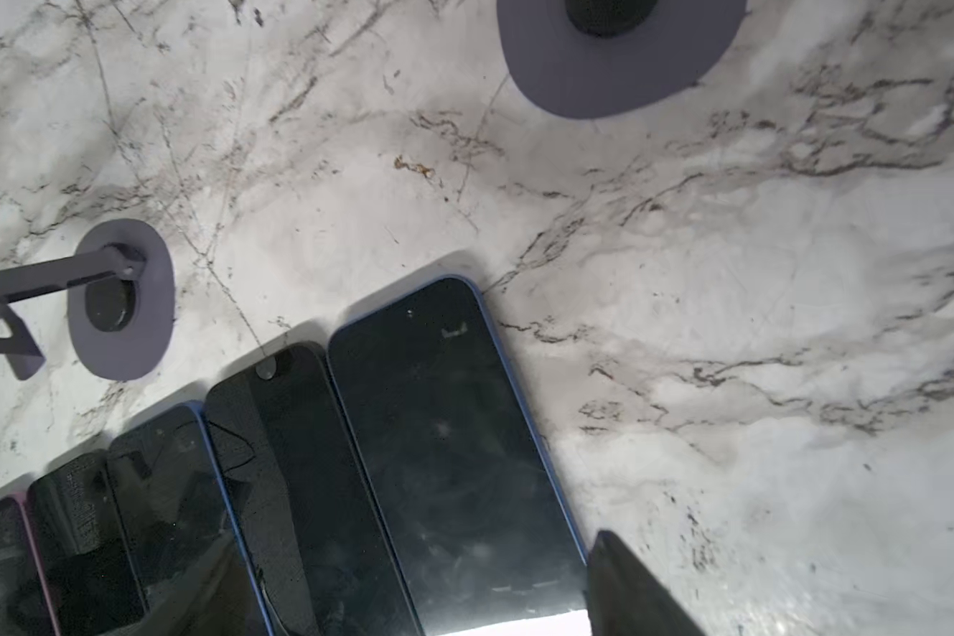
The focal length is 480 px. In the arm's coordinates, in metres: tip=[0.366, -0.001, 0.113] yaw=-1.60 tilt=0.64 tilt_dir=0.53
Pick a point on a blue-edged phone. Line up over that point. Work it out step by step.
Blue-edged phone: pixel (177, 507)
Where the gripper would land: (493, 450)
Gap right in the image ≈ -0.156 m
Gap up in the image ≈ -0.041 m
Image right, in the arm's axes = (cos(yaw), sin(yaw)) = (cos(-1.60), sin(-1.60)) = (-0.029, -1.000)
Image up, in the arm's axes = (-sin(yaw), cos(yaw)) = (1.000, -0.029)
Move = gap right · image right + gap up · image up = -0.156 · (-0.029, -1.000) + (-0.041) · (1.000, -0.029) = (-0.036, 0.157) m
New position = tip + move = (0.366, -0.001) + (-0.036, 0.157) = (0.330, 0.156) m
Length of the move = √((-0.036)² + 0.157²) = 0.161 m
Lined up before moving (within 0.02 m)? 0.161 ≥ 0.02, so no
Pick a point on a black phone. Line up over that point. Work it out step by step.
Black phone: pixel (479, 525)
Where the gripper would land: (493, 450)
Gap right in the image ≈ -0.006 m
Gap up in the image ≈ -0.027 m
Image right, in the arm's axes = (cos(yaw), sin(yaw)) = (cos(-1.60), sin(-1.60)) = (-0.029, -1.000)
Image up, in the arm's axes = (-sin(yaw), cos(yaw)) = (1.000, -0.029)
Move = gap right · image right + gap up · image up = -0.006 · (-0.029, -1.000) + (-0.027) · (1.000, -0.029) = (-0.027, 0.007) m
New position = tip + move = (0.366, -0.001) + (-0.027, 0.007) = (0.339, 0.006) m
Length of the move = √((-0.027)² + 0.007²) = 0.028 m
Lined up before moving (within 0.02 m)? 0.028 ≥ 0.02, so no
